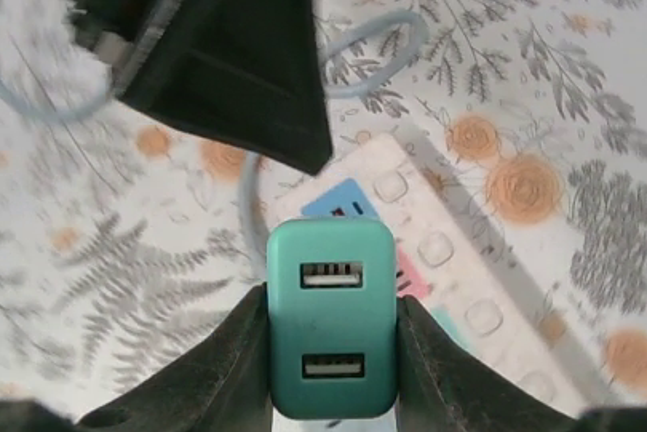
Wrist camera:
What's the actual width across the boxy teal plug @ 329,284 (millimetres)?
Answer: 25
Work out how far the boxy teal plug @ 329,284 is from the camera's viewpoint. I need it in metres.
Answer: 0.124
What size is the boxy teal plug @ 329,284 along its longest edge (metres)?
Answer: 0.039
